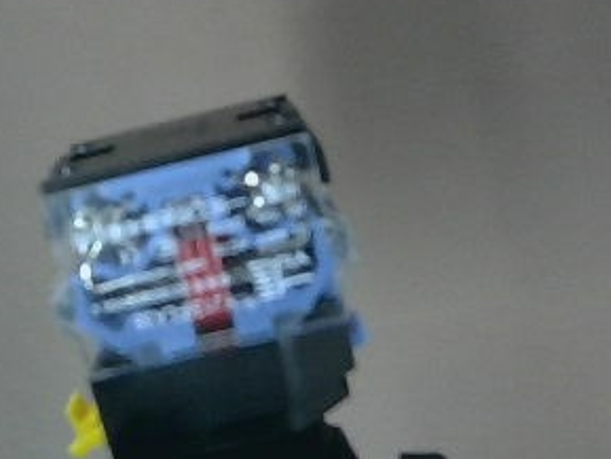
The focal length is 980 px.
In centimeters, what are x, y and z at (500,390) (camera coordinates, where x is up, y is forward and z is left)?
(-3.9, 25.2, -4.8)

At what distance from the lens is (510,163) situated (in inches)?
9.59

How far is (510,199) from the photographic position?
24.5 cm

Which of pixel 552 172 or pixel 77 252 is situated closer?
pixel 77 252

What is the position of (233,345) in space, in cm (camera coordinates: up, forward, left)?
(-1.5, 12.8, 0.9)

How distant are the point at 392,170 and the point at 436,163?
11 millimetres

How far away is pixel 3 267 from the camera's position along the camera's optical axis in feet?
0.784

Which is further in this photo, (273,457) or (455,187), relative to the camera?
(455,187)

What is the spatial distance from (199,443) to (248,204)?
0.106 feet

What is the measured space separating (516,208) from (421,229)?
2.4 cm

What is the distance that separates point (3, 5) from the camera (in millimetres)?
230

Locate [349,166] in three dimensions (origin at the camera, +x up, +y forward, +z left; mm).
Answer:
(16, 241, -11)

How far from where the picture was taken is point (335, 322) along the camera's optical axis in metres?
0.130

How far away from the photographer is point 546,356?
0.251 meters

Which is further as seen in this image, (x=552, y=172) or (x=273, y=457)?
(x=552, y=172)

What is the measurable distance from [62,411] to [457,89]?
12.6 cm

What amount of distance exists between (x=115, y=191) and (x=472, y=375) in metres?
0.147

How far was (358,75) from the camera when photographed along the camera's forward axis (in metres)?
0.238

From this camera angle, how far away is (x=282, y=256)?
12.7 cm

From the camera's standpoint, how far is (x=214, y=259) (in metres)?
0.126

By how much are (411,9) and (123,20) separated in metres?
0.069
